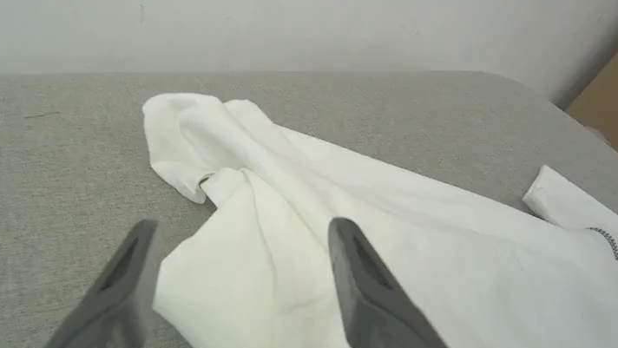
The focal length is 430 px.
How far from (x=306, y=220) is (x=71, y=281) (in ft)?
0.39

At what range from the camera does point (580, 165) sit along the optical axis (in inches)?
18.95

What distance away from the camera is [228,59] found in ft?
1.89

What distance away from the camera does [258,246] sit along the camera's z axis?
188 millimetres

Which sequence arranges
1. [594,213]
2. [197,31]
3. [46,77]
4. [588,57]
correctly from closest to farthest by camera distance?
1. [46,77]
2. [594,213]
3. [197,31]
4. [588,57]

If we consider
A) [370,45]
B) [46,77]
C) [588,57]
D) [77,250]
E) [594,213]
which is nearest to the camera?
[77,250]

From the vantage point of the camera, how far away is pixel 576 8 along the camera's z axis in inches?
35.65

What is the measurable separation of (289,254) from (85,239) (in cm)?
11.4

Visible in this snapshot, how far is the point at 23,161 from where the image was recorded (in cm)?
24.5

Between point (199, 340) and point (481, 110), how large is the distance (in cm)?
44.4

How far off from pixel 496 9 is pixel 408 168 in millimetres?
570

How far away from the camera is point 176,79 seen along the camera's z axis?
0.38 metres

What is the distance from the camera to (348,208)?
21.7 centimetres

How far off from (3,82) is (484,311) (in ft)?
1.22

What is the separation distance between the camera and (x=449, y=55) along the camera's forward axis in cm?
81.5

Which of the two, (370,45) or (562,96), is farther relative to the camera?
(562,96)

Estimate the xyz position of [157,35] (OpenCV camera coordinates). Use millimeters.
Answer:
(-184, -168, 499)

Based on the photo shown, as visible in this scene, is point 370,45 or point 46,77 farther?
point 370,45

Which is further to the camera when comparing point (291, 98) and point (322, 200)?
point (291, 98)

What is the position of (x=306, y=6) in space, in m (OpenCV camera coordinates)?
(-0.004, -0.226, 0.577)

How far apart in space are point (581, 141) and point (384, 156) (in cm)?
31.8

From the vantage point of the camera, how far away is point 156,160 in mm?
270

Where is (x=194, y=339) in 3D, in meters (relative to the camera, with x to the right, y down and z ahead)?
(-0.047, 0.068, 0.170)
